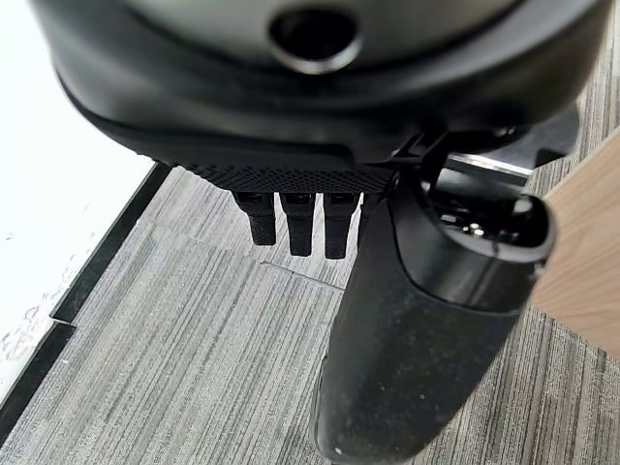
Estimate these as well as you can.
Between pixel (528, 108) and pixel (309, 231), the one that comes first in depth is pixel (528, 108).
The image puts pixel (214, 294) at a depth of 59.7cm.
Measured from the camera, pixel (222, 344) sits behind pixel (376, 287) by 49.9cm.
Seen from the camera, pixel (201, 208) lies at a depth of 67.1cm.
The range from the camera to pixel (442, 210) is 6.1cm.
